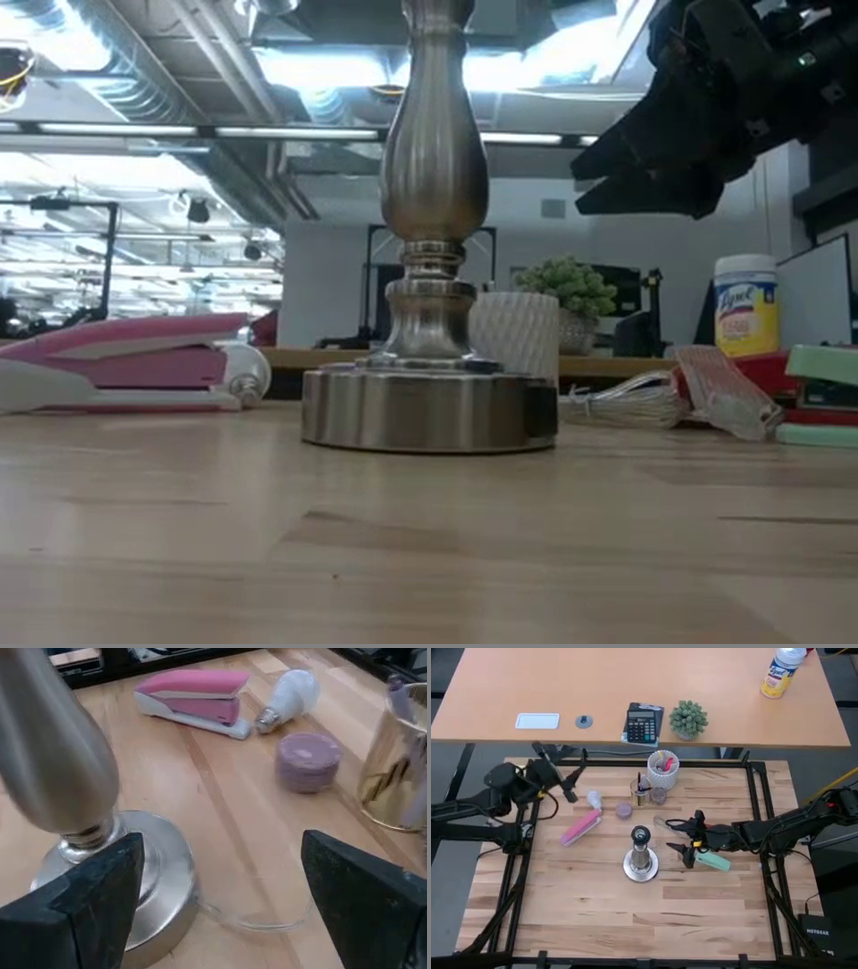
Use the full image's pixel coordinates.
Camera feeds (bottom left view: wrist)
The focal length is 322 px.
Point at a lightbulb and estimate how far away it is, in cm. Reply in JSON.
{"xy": [289, 692], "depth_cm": 38.3}
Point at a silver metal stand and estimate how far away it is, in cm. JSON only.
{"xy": [66, 788], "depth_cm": 15.6}
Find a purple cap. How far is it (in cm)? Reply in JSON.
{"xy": [307, 757], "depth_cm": 30.7}
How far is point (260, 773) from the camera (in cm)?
35.4
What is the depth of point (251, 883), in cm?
26.1
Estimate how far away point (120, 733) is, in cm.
43.6
